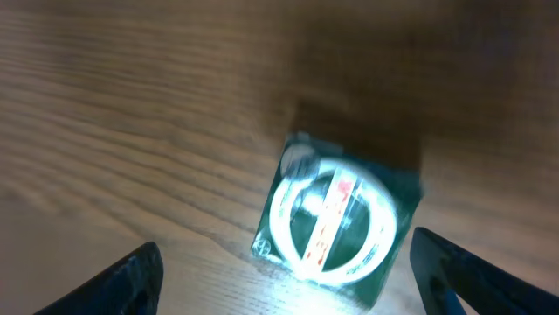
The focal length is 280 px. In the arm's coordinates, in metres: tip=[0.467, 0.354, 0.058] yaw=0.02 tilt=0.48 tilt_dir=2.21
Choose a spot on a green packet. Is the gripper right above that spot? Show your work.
Green packet: pixel (342, 201)
Going straight down, the gripper lands at: (298, 230)
Error right in the picture ≈ 0.019 m
Error up in the picture ≈ 0.015 m
Picture right, in the arm's axes = (cos(yaw), sin(yaw)) = (cos(0.02), sin(0.02)) = (1.000, 0.020)
Picture up, in the arm's axes = (-sin(yaw), cos(yaw)) = (-0.020, 1.000)
Move = error right × picture right + error up × picture up = 0.019 × (1.000, 0.020) + 0.015 × (-0.020, 1.000) = (0.019, 0.015) m
Target = tip + move = (0.467, 0.354) + (0.019, 0.015) = (0.486, 0.369) m
Distance to move = √(0.019² + 0.015²) = 0.024 m
Lined up (within 0.02 m)? 0.024 ≥ 0.02, so no
